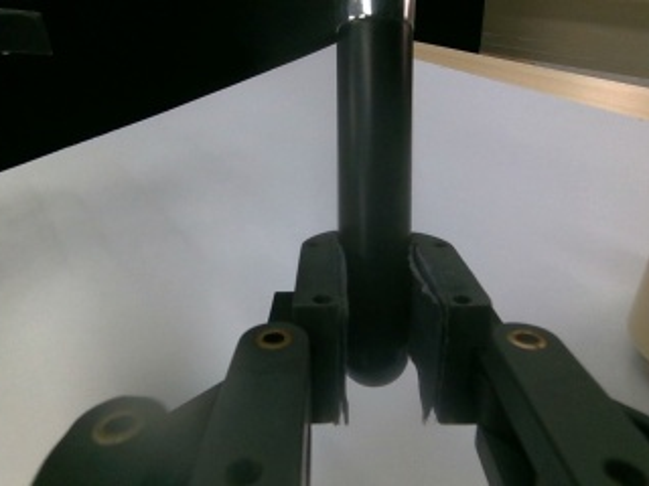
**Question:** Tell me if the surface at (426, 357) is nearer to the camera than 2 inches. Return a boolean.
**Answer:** false

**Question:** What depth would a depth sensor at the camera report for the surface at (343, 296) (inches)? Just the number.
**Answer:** 3.0

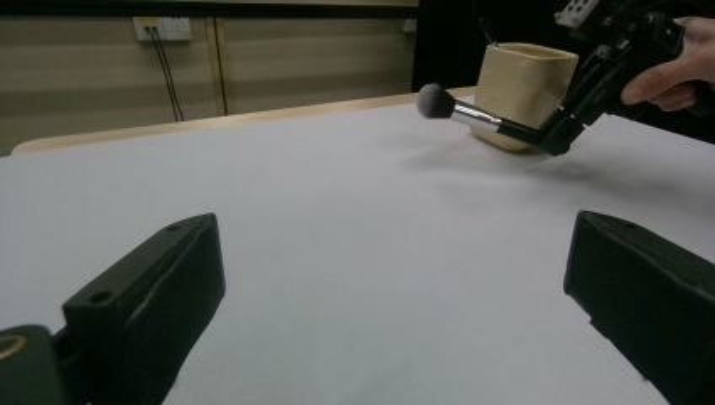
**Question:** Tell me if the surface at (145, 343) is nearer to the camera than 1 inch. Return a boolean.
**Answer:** false

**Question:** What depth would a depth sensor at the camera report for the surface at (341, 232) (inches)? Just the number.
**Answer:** 11.3

